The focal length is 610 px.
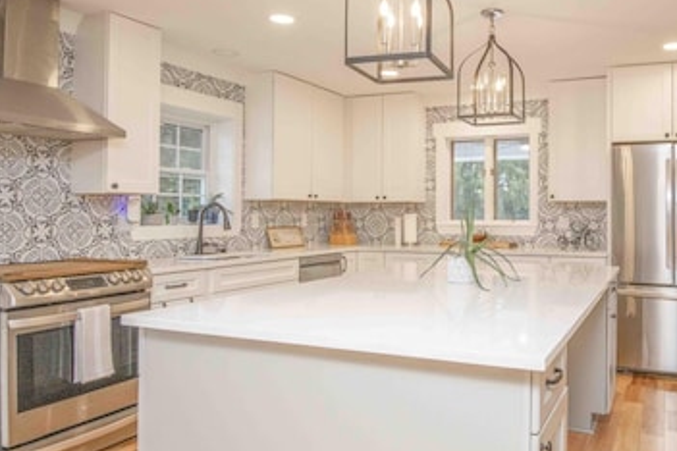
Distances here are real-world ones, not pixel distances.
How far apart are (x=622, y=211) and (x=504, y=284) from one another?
209 centimetres

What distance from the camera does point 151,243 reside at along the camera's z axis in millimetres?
4303

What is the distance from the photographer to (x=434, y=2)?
10.3ft

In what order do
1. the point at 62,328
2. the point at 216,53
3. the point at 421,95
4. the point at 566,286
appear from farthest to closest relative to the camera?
the point at 421,95 > the point at 216,53 > the point at 62,328 > the point at 566,286

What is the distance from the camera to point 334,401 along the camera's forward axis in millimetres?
1709

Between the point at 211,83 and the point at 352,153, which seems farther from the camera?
the point at 352,153

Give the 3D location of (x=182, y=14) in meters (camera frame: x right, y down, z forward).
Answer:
(-0.84, -1.18, 3.58)

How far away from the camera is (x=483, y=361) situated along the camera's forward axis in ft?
4.55

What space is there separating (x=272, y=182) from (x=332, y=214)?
138 cm

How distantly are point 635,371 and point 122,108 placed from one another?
12.6ft

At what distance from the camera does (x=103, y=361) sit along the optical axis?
126 inches

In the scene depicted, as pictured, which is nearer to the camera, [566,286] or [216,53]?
[566,286]

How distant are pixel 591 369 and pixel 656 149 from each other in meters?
1.89

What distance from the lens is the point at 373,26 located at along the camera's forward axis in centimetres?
361

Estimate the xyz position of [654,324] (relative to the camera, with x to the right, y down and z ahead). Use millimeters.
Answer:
(2290, 727, 4131)

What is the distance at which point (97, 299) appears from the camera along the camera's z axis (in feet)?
10.6

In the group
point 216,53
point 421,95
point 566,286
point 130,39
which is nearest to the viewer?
point 566,286

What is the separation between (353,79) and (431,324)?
3.67m

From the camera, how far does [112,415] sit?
10.9ft

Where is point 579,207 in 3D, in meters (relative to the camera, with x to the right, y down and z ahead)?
(2.10, -0.16, 5.03)

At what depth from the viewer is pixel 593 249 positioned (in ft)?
16.2

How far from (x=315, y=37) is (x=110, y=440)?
253 cm

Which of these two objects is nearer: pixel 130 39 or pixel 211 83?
pixel 130 39
